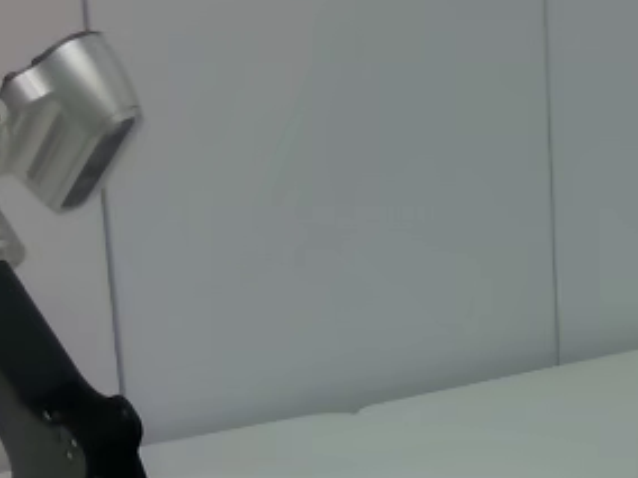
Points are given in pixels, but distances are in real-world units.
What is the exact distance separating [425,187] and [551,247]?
13.7 centimetres

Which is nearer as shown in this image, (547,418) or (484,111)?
(547,418)

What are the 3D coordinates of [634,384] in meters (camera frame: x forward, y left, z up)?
(1.007, -0.238, -0.110)

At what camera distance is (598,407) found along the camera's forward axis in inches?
36.80

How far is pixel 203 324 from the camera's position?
969 millimetres

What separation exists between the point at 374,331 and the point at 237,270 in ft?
0.41

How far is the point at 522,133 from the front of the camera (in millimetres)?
1107

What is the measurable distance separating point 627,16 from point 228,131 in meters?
0.39

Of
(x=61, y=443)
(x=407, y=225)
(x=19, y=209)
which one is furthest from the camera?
(x=407, y=225)

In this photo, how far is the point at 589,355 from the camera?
3.795 feet

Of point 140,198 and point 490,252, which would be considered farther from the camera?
point 490,252

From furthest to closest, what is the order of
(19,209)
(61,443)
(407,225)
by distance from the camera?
(407,225), (19,209), (61,443)

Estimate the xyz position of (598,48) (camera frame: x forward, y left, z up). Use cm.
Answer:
(114.3, -23.5, 16.2)

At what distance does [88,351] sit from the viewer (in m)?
0.93

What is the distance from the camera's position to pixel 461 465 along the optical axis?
80.5 centimetres

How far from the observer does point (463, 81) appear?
1076mm

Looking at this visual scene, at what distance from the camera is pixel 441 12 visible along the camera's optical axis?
1063 millimetres

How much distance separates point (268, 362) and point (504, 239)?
0.23 meters

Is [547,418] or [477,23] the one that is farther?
[477,23]

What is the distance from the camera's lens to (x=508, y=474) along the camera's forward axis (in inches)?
30.37

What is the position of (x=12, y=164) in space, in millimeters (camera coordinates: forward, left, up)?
(634, 136, 32)

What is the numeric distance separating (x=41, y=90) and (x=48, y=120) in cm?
1.3

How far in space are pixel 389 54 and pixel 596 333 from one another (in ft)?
1.02
